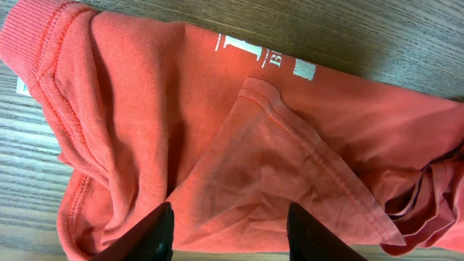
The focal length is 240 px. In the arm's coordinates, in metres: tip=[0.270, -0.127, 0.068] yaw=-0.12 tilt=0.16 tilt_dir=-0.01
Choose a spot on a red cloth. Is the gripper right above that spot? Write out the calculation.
Red cloth: pixel (201, 122)
Spot straight below the gripper: (217, 149)
Gap right in the picture ≈ -0.008 m
Gap up in the picture ≈ 0.011 m
Picture right, in the arm's axes = (cos(yaw), sin(yaw)) = (cos(-0.12), sin(-0.12)) = (0.993, -0.120)
Picture up, in the arm's axes = (-sin(yaw), cos(yaw)) = (0.120, 0.993)
Move = gap right · picture right + gap up · picture up = -0.008 · (0.993, -0.120) + 0.011 · (0.120, 0.993) = (-0.007, 0.012) m
Goal = tip + move = (0.270, -0.127) + (-0.007, 0.012) = (0.263, -0.115) m
Distance to move = √((-0.007)² + 0.012²) = 0.014 m
Lined up (within 0.02 m)? 0.014 < 0.02, so yes
